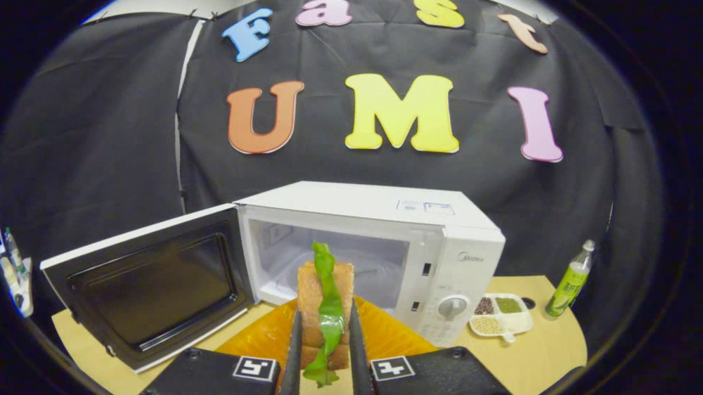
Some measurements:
<question>camera to the spot at x=310, y=347 distance pls</question>
<answer>Approx. 100mm</answer>
<question>Give me the range from the camera to the spot at x=145, y=158.</question>
<answer>Approx. 596mm</answer>
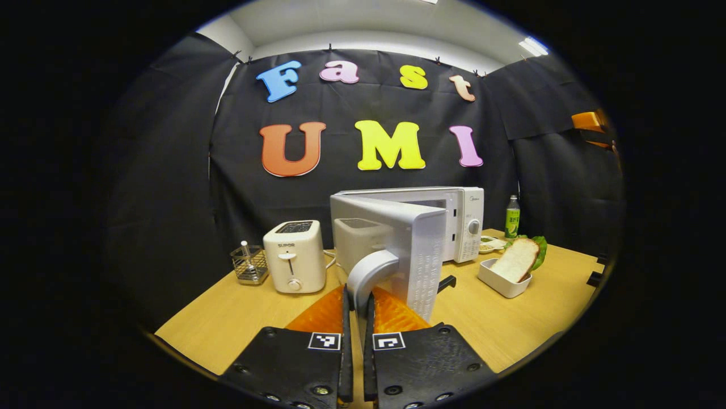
<question>camera to the spot at x=271, y=170 distance pls</question>
<answer>Approx. 750mm</answer>
<question>Give me the range from the camera to the green bottle at x=513, y=216.</question>
<answer>Approx. 545mm</answer>
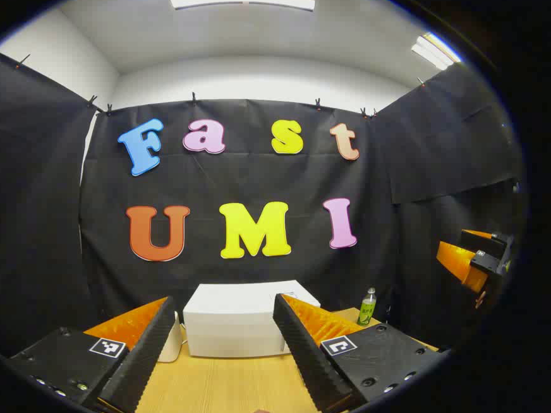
<question>camera to the smooth white microwave oven at x=236, y=325 distance pls</question>
<answer>Approx. 474mm</answer>
<question>Give me the range from the camera to the spot at x=146, y=275.</question>
<answer>Approx. 770mm</answer>
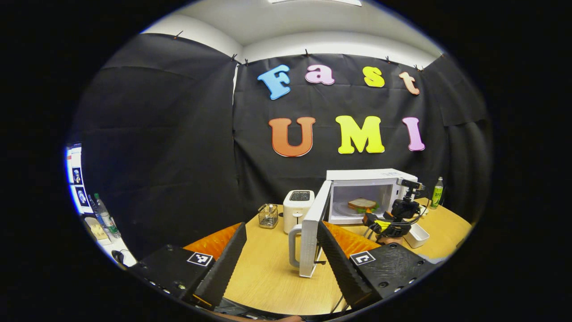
<question>camera to the sandwich at x=363, y=205 distance pls</question>
<answer>Approx. 584mm</answer>
<question>Give me the range from the camera to the white toaster at x=298, y=210.</question>
<answer>Approx. 504mm</answer>
